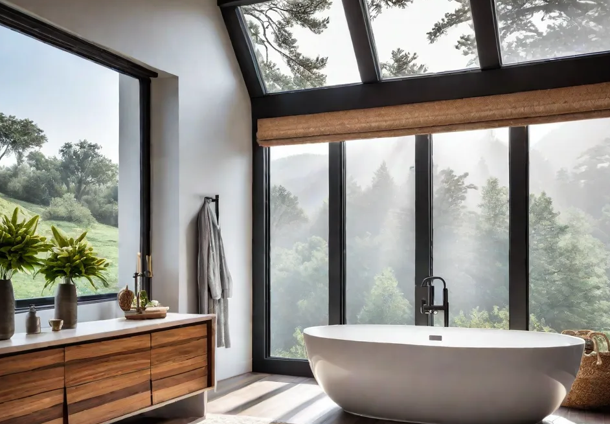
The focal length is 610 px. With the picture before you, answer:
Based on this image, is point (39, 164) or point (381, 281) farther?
point (381, 281)

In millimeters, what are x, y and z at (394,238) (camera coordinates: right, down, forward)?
(686, 205, 4718)

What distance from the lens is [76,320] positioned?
316 cm

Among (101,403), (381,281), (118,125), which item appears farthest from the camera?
(381,281)

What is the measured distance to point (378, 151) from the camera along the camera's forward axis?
4.83 m

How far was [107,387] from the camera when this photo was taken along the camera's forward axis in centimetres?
306

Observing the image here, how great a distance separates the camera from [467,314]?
447cm

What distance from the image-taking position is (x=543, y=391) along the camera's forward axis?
10.7ft

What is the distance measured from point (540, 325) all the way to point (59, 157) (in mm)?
3352

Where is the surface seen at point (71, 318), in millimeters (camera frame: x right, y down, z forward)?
(-1194, 547, 3135)

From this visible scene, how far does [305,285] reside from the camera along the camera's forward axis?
5015 millimetres

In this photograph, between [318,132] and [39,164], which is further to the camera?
[318,132]

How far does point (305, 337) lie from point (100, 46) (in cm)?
219

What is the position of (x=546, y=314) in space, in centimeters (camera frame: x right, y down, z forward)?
(169, 72, 428)

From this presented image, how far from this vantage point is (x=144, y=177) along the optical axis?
428 cm

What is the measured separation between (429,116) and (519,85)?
662 mm

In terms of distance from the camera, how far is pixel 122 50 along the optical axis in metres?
3.84

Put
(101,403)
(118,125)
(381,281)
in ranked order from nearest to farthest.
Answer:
(101,403) → (118,125) → (381,281)

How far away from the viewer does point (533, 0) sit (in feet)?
13.5

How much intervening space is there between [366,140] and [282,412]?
2200 millimetres

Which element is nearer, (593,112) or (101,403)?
(101,403)

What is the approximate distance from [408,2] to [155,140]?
2.06 metres

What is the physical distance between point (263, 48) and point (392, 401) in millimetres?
2938
